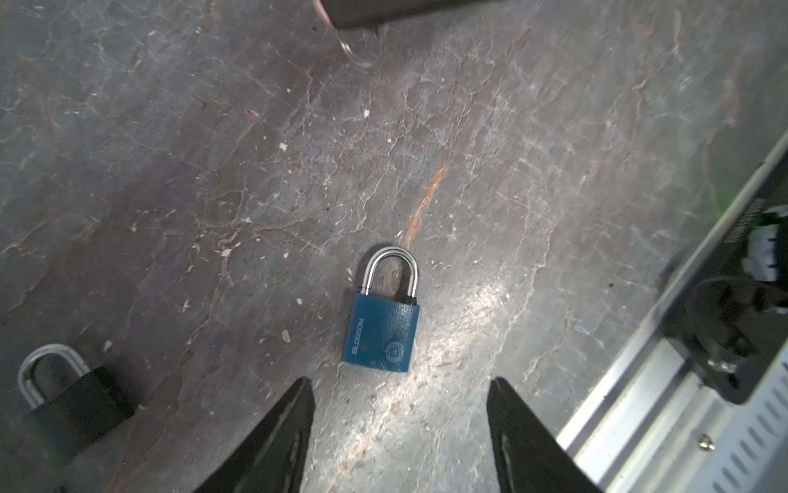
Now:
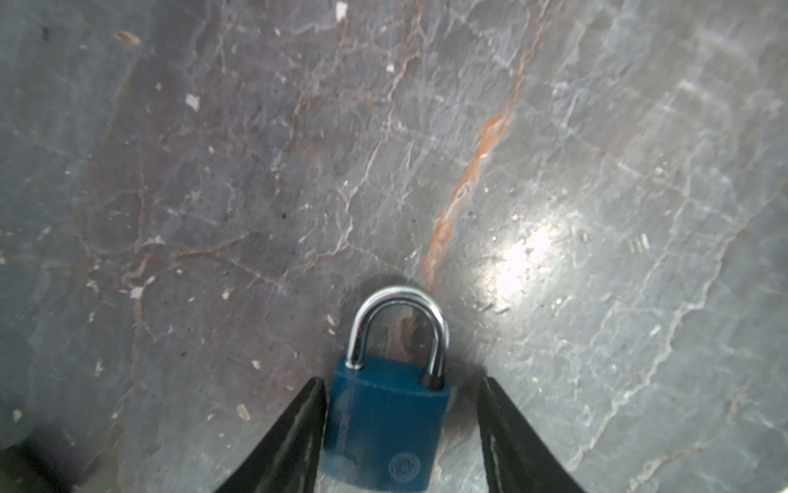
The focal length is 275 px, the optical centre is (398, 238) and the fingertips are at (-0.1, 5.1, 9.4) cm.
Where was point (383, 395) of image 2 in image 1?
[384, 304]
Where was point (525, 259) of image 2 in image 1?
[457, 238]
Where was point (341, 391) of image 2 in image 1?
[359, 304]
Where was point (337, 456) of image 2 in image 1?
[354, 347]
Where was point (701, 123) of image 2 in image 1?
[530, 177]
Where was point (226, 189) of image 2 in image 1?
[295, 193]
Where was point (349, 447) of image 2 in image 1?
[362, 339]
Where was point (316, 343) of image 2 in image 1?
[340, 286]
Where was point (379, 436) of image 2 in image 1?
[381, 328]
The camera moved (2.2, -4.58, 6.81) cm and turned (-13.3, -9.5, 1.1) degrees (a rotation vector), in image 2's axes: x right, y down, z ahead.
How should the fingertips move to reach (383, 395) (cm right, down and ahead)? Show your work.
Same point in image 1: (384, 304)
Lens distortion: small
With the camera's turn undone = (384, 304) rotated by (13.3, 9.5, -1.1) degrees = (430, 239)
Parallax in y = 239 - 395 = -156 px
Pixels from centre = 239 - 238 = 1 px
Depth = (focal length * move down - pixels from centre * move ahead) / parallax = (275 * (-4.58) - 1 * 6.81) / (-156) = (-1259.5 - 6.81) / (-156) = -1266.31 / (-156) = 8.1 cm
Right of the camera ≈ -0.4 cm
Down from the camera ≈ 4.4 cm
From the fingertips = (right, down, depth) - fingertips = (-0.4, 4.4, 8.1) - (-0.1, 5.1, 9.4) = (-0.3, -0.7, -1.3) cm
Would closing now pinch that exact spot? maybe
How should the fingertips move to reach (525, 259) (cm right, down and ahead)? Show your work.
Same point in image 1: (457, 238)
Lens distortion: small
With the camera's turn undone = (457, 238) rotated by (13.3, 9.5, -1.1) degrees = (509, 169)
Parallax in y = 169 - 259 = -90 px
Pixels from centre = 169 - 238 = -69 px
Depth = (focal length * move down - pixels from centre * move ahead) / parallax = (275 * (-4.58) - (-69) * 6.81) / (-90) = (-1259.5 - (-469.89)) / (-90) = -789.61 / (-90) = 8.8 cm
Right of the camera = (x - centre x) * depth / focal length = (525 - 398) * 8.8 / 275 = 4.1 cm
Down from the camera = (y - centre y) * depth / focal length = (259 - 238) * 8.8 / 275 = 0.7 cm
From the fingertips = (right, down, depth) - fingertips = (4.1, 0.7, 8.8) - (-0.1, 5.1, 9.4) = (4.2, -4.4, -0.6) cm
Would closing now pinch that exact spot? no
